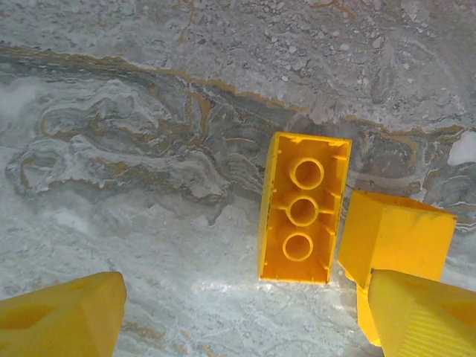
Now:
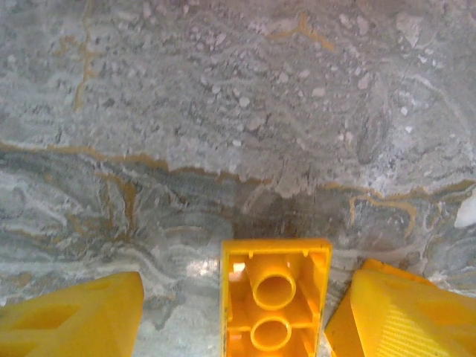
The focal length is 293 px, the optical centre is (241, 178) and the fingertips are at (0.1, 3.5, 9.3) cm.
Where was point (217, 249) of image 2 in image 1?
[263, 159]
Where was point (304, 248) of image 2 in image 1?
[331, 140]
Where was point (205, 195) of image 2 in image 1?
[259, 115]
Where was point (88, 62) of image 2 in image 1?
[193, 13]
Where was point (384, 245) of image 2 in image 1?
[391, 172]
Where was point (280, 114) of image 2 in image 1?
[317, 61]
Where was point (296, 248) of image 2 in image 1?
[325, 139]
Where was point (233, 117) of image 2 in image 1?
[284, 60]
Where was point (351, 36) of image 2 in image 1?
[368, 10]
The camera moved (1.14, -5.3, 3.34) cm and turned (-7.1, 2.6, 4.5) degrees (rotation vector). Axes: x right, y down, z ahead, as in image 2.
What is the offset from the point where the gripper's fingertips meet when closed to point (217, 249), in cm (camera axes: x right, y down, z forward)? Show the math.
Match in image 1: (263, 159)
Lens distortion: small
With the camera's turn undone = (263, 159) rotated by (7.1, -2.6, -4.5) degrees = (247, 121)
Shift in y = 121 − 249 = -128 px
Pixels from centre = 121 − 178 = -57 px
Depth = (focal length × move down − pixels from centre × move ahead) / shift = (293 × (-5.3) − (-57) × 3.34) / (-128) = (-1552.9 − (-190.38)) / (-128) = -1362.52 / (-128) = 10.6 cm
Right of the camera = (x − centre x) × depth / focal length = (217 − 241) × 10.6 / 293 = -0.9 cm
Down from the camera = (y − centre y) × depth / focal length = (249 − 178) × 10.6 / 293 = 2.6 cm
Offset = (right, down, depth) − fingertips = (-0.9, 2.6, 10.6) − (0.1, 3.5, 9.3) = (-1.0, -0.9, 1.3) cm
Would the fingertips close on that exact spot? no
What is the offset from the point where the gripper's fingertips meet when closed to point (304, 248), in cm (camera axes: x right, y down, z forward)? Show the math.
Match in image 1: (331, 140)
Lens distortion: small
With the camera's turn undone = (331, 140) rotated by (7.1, -2.6, -4.5) degrees = (314, 96)
Shift in y = 96 − 248 = -152 px
Pixels from centre = 96 − 178 = -82 px
Depth = (focal length × move down − pixels from centre × move ahead) / shift = (293 × (-5.3) − (-82) × 3.34) / (-152) = (-1552.9 − (-273.88)) / (-152) = -1279.02 / (-152) = 8.4 cm
Right of the camera = (x − centre x) × depth / focal length = (304 − 241) × 8.4 / 293 = 1.8 cm
Down from the camera = (y − centre y) × depth / focal length = (248 − 178) × 8.4 / 293 = 2.0 cm
Offset = (right, down, depth) − fingertips = (1.8, 2.0, 8.4) − (0.1, 3.5, 9.3) = (1.7, -1.5, -0.9) cm
Would the fingertips close on that exact spot? maybe
